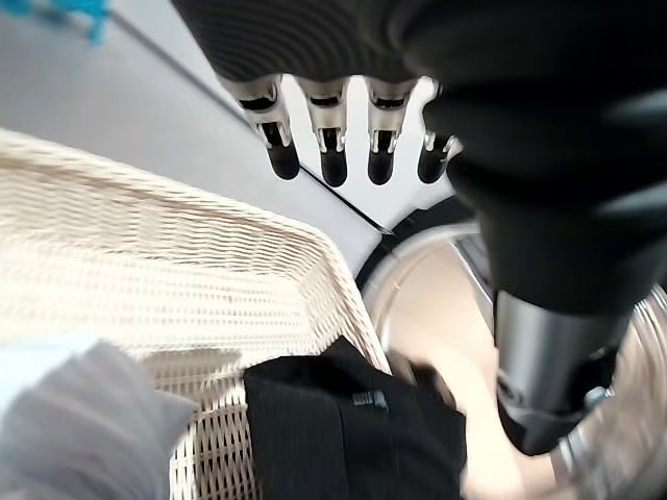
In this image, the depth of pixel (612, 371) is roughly 7 centimeters.
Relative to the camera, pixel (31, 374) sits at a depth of 12 centimeters.
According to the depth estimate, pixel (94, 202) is 25 centimeters from the camera.
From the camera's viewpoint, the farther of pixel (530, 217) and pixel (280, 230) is pixel (280, 230).
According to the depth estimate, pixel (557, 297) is 6 centimeters from the camera.
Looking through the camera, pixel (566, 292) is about 6 centimeters away.
